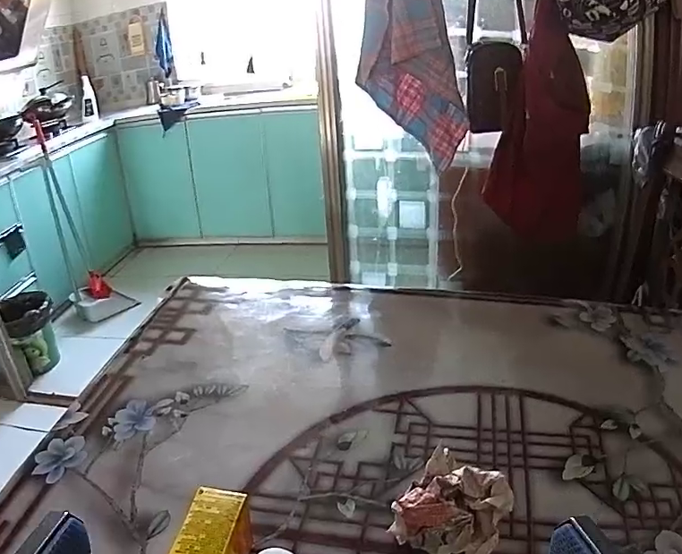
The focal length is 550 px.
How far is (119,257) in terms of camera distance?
2.843 metres

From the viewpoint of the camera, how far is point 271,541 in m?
0.390

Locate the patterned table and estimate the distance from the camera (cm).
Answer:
[490,363], 59.5 cm

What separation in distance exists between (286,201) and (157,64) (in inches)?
49.56

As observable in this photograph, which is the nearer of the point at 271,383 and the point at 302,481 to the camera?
the point at 302,481

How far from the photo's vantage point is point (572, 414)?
0.510 meters

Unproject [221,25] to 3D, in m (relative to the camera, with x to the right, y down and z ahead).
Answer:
(-0.661, -1.475, 2.918)

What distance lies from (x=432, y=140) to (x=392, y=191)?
0.185m

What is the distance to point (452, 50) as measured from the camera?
1030mm

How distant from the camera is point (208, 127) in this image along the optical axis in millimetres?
2675

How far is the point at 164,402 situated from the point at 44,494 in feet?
0.543

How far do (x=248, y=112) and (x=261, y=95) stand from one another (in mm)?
182

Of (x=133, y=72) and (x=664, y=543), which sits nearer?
(x=664, y=543)

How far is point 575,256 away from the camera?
119.6 cm

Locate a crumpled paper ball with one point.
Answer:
[449, 507]

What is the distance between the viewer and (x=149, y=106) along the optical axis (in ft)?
9.908

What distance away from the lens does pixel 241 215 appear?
287.1 centimetres

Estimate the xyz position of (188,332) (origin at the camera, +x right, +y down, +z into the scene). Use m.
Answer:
(-0.195, 0.069, 0.686)

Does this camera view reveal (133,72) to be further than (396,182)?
Yes
